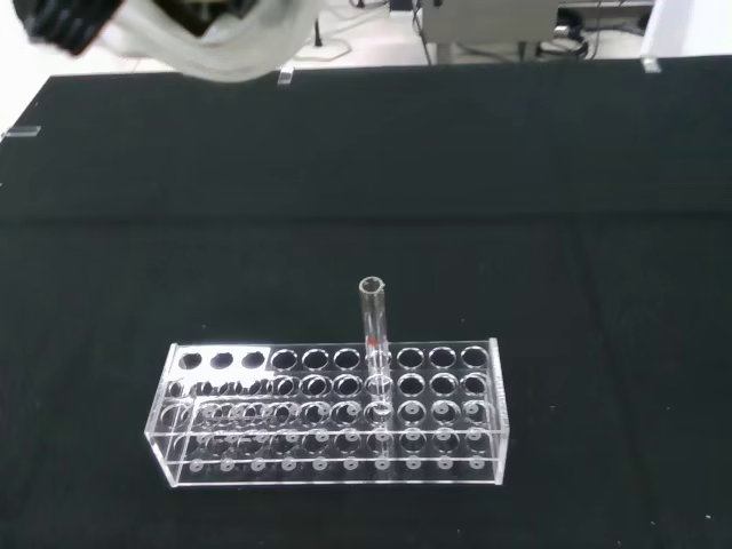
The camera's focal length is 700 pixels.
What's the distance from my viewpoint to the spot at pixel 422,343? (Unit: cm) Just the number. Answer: 53.4
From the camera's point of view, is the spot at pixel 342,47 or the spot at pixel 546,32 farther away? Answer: spot at pixel 342,47
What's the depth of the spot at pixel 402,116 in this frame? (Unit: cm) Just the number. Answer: 89.8
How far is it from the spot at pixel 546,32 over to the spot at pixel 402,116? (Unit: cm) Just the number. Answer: 158.5
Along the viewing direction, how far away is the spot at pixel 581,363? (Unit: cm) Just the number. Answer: 60.1
